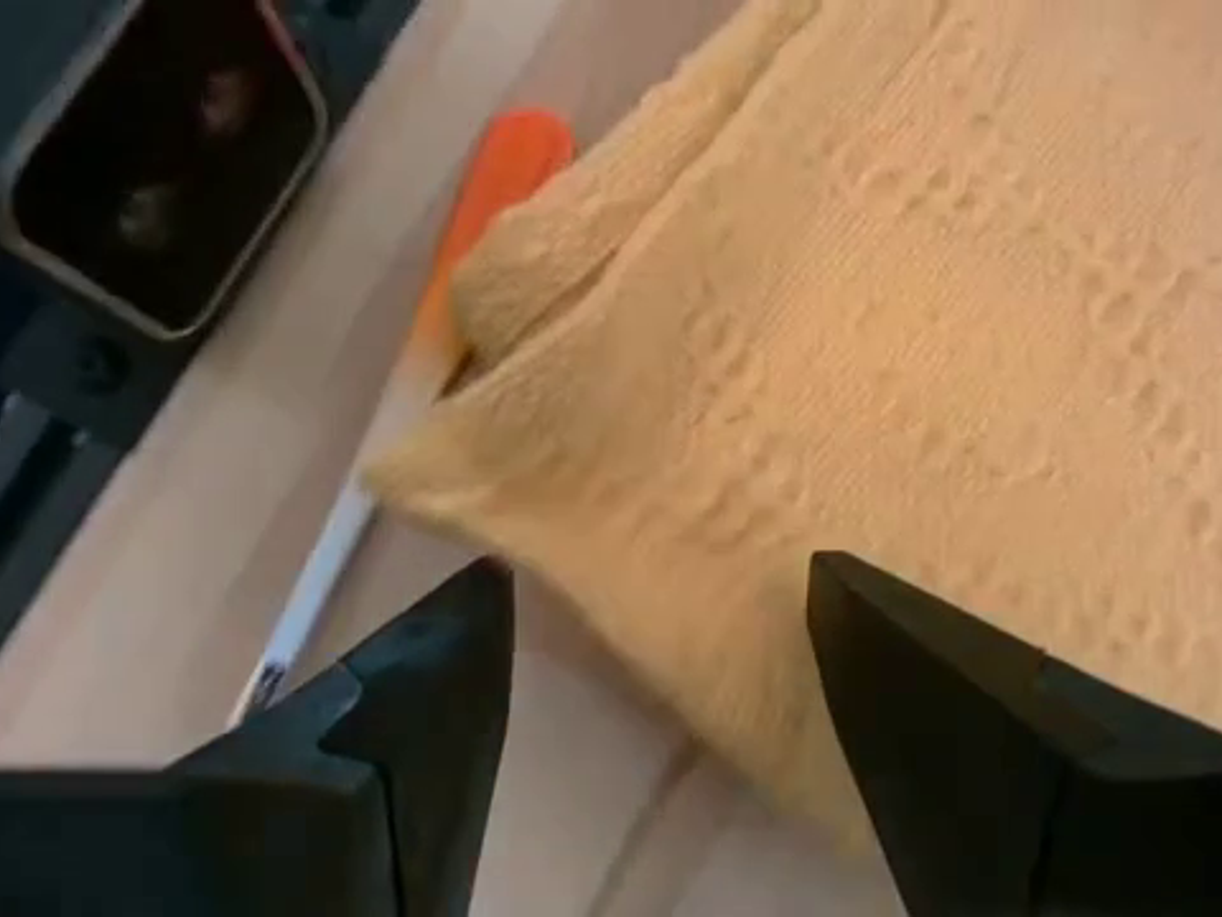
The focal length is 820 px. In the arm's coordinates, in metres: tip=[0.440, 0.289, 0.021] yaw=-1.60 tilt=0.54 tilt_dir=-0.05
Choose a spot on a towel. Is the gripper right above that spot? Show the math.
Towel: at (938, 314)
Where the gripper would land: (657, 600)
Offset right in the picture ≈ 0.045 m
Offset up in the picture ≈ 0.044 m
Picture right, in the arm's axes = (cos(yaw), sin(yaw)) = (cos(-1.60), sin(-1.60)) = (-0.029, -1.000)
Picture up, in the arm's axes = (-sin(yaw), cos(yaw)) = (1.000, -0.029)
Move = offset right · picture right + offset up · picture up = 0.045 · (-0.029, -1.000) + 0.044 · (1.000, -0.029) = (0.043, -0.046) m
New position = tip + move = (0.440, 0.289) + (0.043, -0.046) = (0.483, 0.243) m
Length of the move = √(0.043² + (-0.046)²) = 0.063 m
Lined up (within 0.02 m)? 0.063 ≥ 0.02, so no
